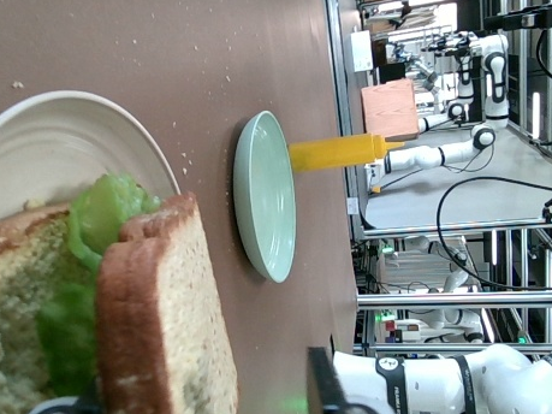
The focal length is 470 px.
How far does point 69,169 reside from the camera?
0.226 metres

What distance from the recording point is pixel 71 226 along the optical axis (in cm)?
19.0

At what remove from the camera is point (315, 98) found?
1.103 m

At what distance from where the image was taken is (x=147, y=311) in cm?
11.2

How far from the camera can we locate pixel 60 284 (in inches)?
7.37

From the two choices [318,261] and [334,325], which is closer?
[318,261]

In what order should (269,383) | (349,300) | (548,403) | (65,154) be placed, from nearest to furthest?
(65,154)
(269,383)
(548,403)
(349,300)

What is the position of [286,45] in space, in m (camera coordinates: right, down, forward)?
(0.018, -0.283, 0.809)

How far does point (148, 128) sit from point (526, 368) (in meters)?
0.846

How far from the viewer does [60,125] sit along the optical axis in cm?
21.5

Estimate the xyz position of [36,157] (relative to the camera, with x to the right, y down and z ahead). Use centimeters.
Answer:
(-10.8, -2.3, 20.4)

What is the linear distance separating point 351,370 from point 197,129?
2.339 ft

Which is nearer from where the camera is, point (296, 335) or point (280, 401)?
point (280, 401)

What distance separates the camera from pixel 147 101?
320 mm

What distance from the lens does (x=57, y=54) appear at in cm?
23.2

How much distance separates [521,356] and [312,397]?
0.948 m

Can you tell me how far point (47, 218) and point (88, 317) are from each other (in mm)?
44

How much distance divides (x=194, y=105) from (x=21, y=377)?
0.279m

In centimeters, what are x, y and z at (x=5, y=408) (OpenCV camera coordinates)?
(-9.3, 7.0, 15.7)

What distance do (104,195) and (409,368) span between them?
869mm

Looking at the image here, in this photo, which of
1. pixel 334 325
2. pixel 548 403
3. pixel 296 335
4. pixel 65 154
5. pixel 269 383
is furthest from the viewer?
pixel 334 325

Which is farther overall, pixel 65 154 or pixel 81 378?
pixel 65 154

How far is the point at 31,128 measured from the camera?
0.643 feet
